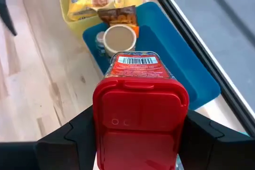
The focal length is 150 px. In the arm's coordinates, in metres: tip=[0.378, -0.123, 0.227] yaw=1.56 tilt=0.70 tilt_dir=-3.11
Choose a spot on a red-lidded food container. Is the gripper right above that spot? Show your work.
Red-lidded food container: at (138, 95)
Spot straight below the gripper: (137, 110)
Error right in the picture ≈ -0.001 m
Error up in the picture ≈ 0.001 m
Picture right, in the arm's axes = (cos(yaw), sin(yaw)) = (cos(1.56), sin(1.56)) = (0.011, 1.000)
Picture up, in the arm's axes = (-sin(yaw), cos(yaw)) = (-1.000, 0.011)
Move = error right × picture right + error up × picture up = -0.001 × (0.011, 1.000) + 0.001 × (-1.000, 0.011) = (-0.001, -0.001) m
Target = tip + move = (0.378, -0.123) + (-0.001, -0.001) = (0.377, -0.124) m
Distance to move = √((-0.001)² + (-0.001)²) = 0.001 m
Lined up (within 0.02 m)? 0.001 < 0.02, so yes
